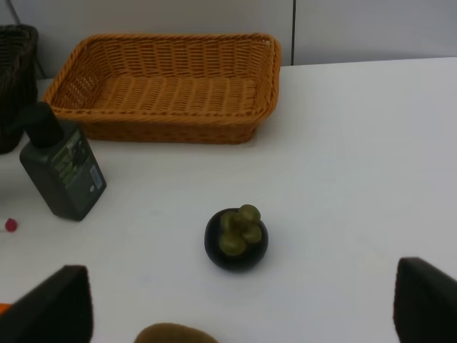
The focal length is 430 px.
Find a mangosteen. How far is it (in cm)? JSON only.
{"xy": [236, 238], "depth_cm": 40.4}
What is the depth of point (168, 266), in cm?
44.6
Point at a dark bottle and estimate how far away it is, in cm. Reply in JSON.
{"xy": [63, 170], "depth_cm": 44.5}
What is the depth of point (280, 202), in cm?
49.2
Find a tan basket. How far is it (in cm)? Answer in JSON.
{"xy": [172, 133], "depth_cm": 55.9}
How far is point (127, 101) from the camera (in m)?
0.661
